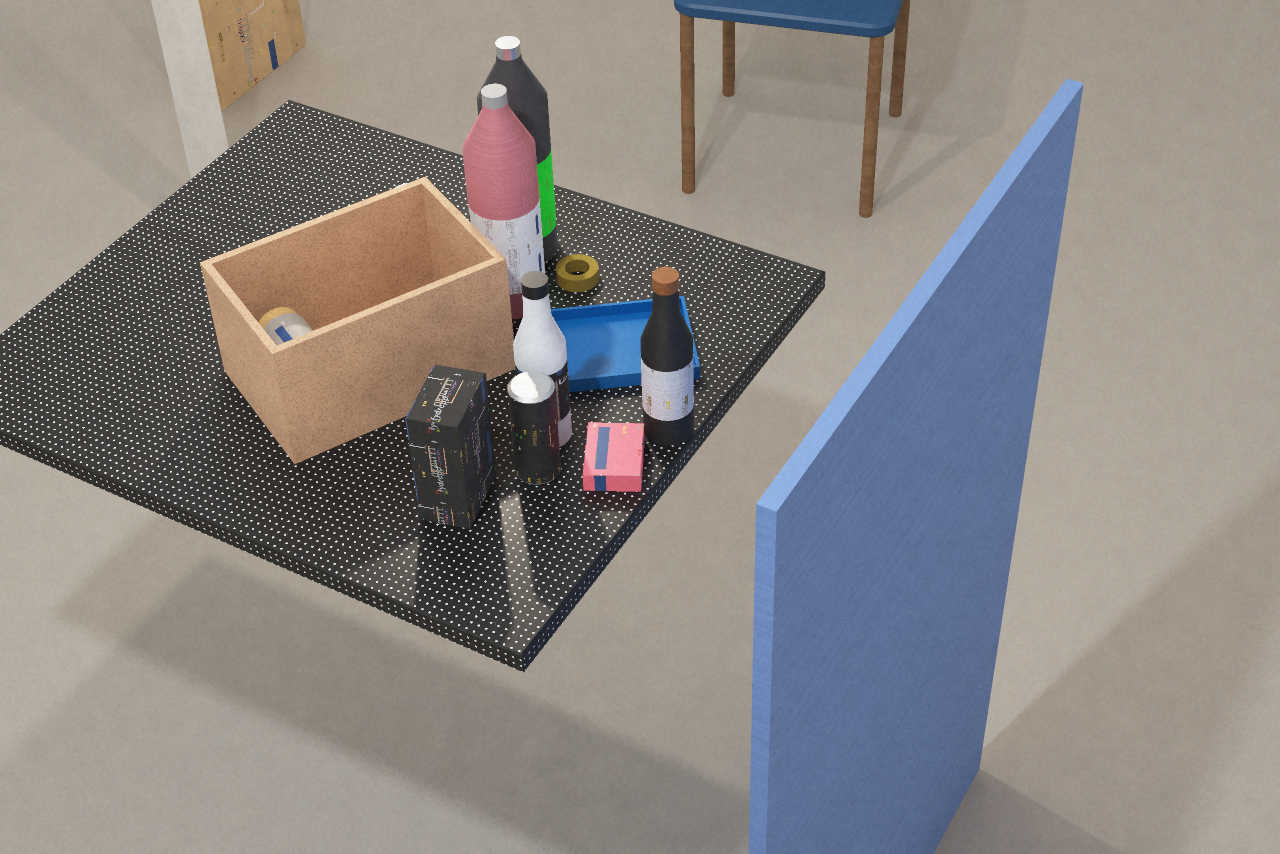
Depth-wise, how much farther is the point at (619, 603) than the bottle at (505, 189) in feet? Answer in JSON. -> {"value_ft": 3.1}
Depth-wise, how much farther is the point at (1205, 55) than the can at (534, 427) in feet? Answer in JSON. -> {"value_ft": 7.5}
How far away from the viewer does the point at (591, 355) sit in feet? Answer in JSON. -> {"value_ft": 7.8}
